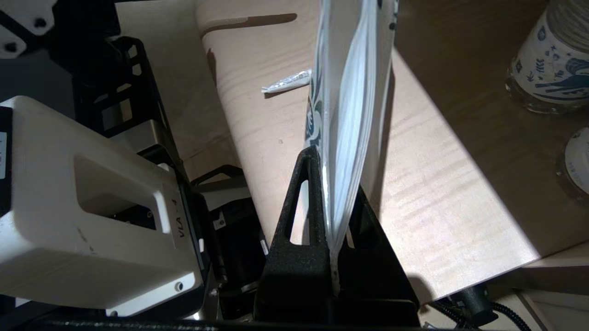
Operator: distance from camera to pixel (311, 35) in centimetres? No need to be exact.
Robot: The depth is 35 centimetres.
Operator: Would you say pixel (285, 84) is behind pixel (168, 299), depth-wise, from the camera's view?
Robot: no
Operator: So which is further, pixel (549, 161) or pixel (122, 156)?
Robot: Pixel (122, 156) sits farther back.
